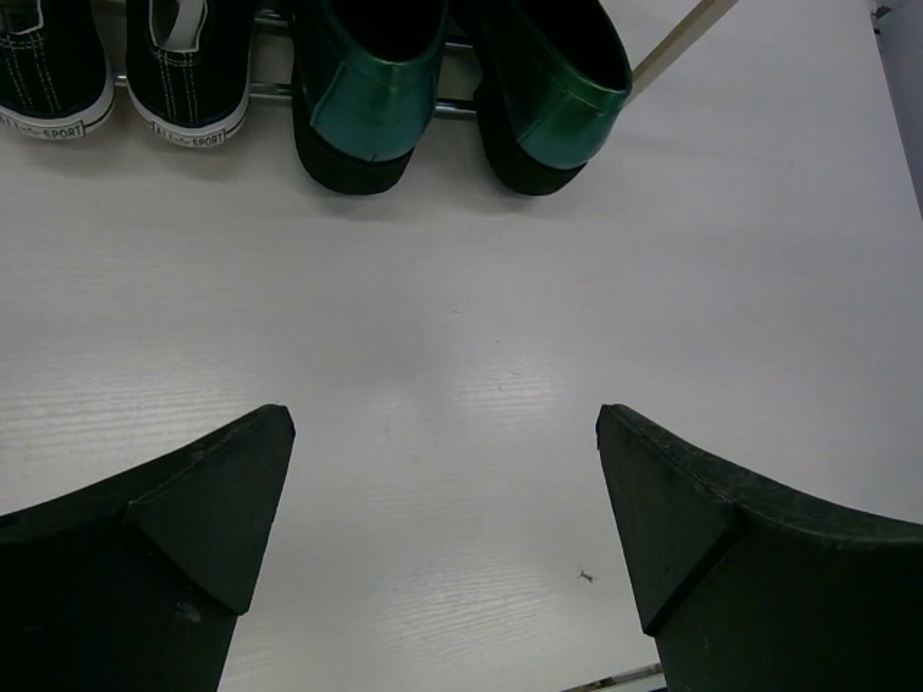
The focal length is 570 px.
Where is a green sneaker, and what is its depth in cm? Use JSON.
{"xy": [553, 92], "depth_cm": 35.0}
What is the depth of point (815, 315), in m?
0.56
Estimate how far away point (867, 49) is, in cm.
69.8
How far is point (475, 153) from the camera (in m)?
0.45
